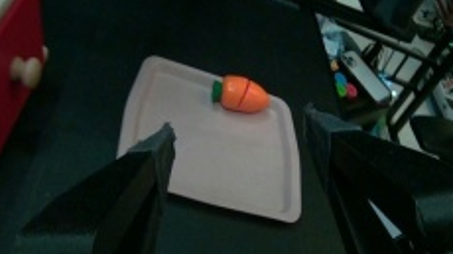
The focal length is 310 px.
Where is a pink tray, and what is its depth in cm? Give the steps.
Position in the image: (199, 166)
Endpoints: (125, 112), (300, 168)
Apparent size = √((300 − 125)² + (168 − 112)²) = 184 px
Physical size ≈ 23.7 cm
Distance from the camera = focal length × physical size ÷ apparent size = 310 × 23.7 ÷ 184 = 39.9 cm
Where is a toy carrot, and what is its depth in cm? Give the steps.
Position in the image: (239, 91)
Endpoints: (211, 90), (266, 96)
Apparent size = √((266 − 211)² + (96 − 90)²) = 55 px
Physical size ≈ 7.9 cm
Distance from the camera = focal length × physical size ÷ apparent size = 310 × 7.9 ÷ 55 = 44.5 cm
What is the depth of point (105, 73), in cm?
41.5
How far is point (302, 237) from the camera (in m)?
0.379
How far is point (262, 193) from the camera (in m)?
0.392
